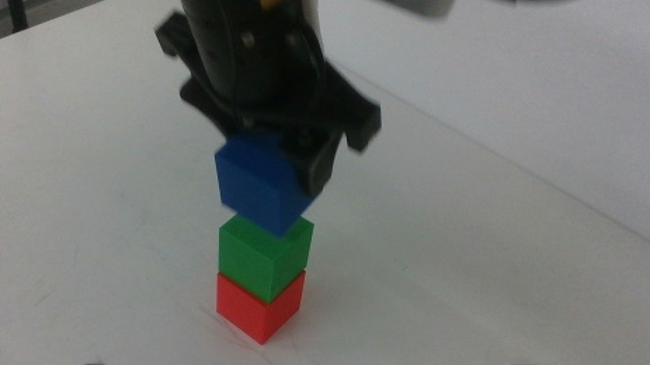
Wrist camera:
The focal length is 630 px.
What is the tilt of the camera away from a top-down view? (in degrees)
49

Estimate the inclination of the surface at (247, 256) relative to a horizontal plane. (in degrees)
89

